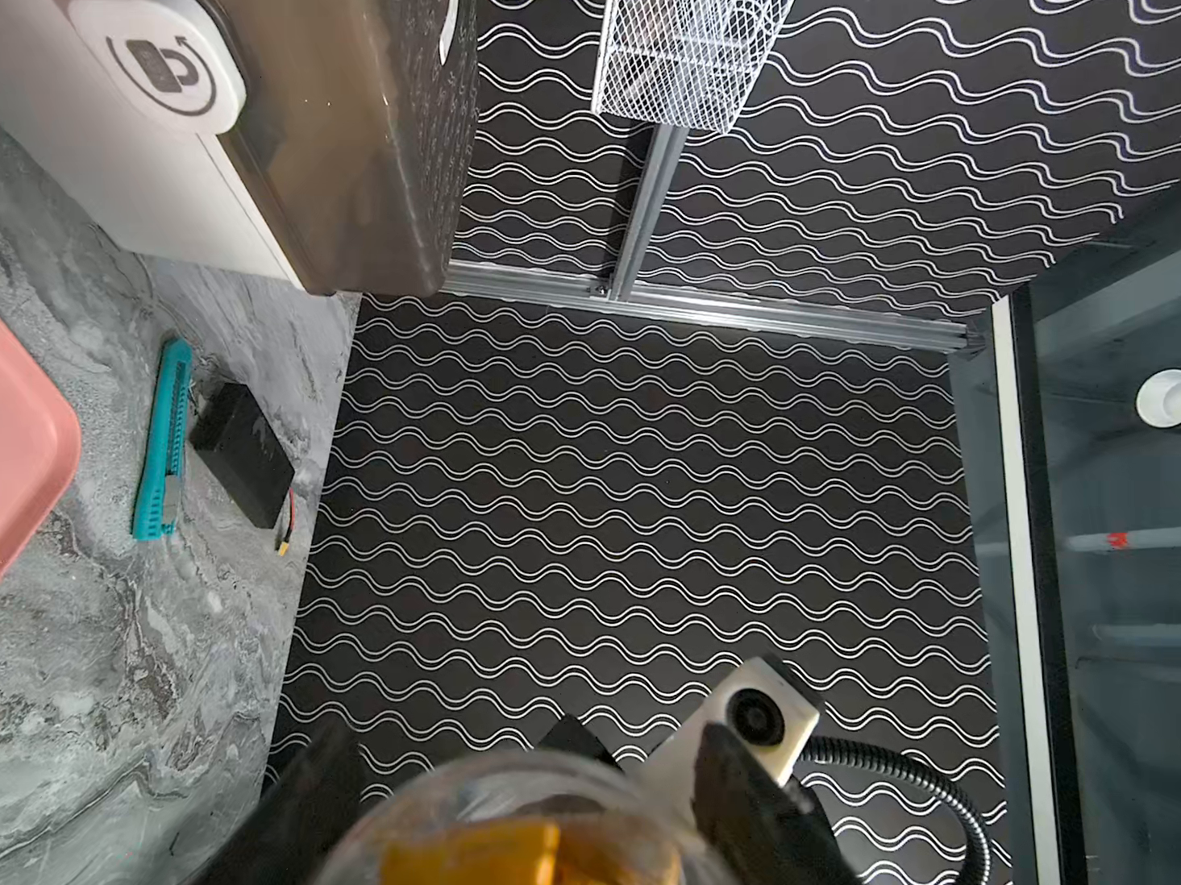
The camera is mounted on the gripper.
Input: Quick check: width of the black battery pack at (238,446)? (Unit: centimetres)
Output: 6.9
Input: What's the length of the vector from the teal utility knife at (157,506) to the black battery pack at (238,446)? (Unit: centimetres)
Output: 8.7
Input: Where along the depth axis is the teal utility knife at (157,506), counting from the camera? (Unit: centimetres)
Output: 40.4
